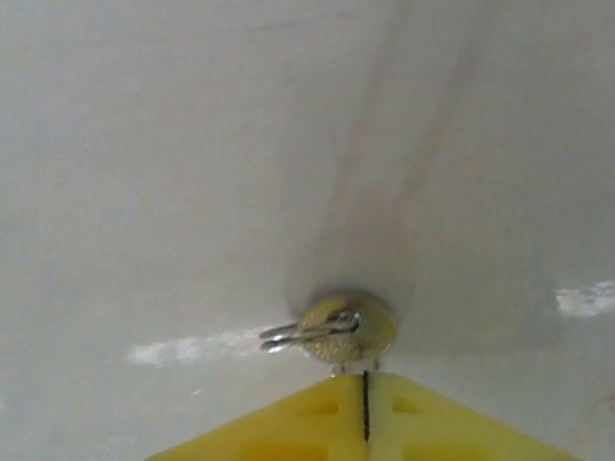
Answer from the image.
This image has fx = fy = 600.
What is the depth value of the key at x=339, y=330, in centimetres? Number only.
9.9

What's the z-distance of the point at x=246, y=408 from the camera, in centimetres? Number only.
11.4

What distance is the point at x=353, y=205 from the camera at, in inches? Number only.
3.6

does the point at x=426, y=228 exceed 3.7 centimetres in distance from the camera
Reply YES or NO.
YES.

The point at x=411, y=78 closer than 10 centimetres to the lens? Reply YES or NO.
YES.

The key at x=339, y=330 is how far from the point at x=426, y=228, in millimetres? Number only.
23

